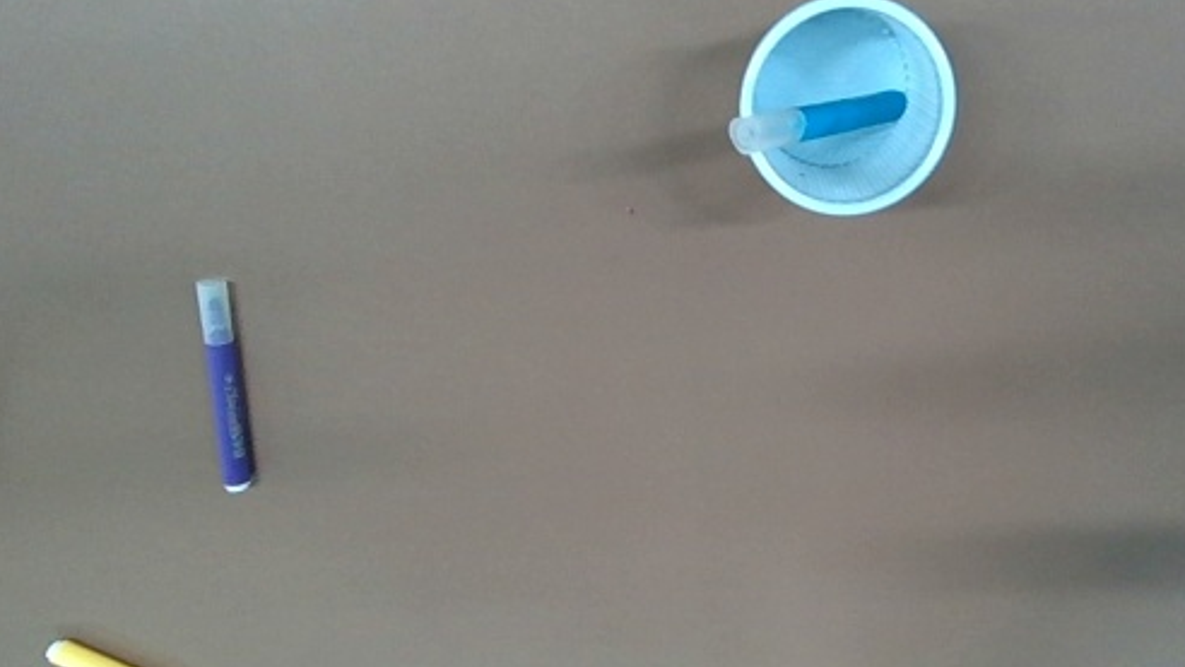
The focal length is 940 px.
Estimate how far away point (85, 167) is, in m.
0.50
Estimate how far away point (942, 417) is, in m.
0.55
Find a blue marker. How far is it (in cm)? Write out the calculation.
Pixel: (227, 384)
Endpoints: (213, 281), (240, 489)
Apparent span = √((240 - 213)² + (489 - 281)²) = 210 px
Actual span ≈ 12.8 cm
Distance from the camera = focal length · actual span / apparent span = 940 · 12.8 / 210 = 57.3 cm
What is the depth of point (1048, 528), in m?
0.58
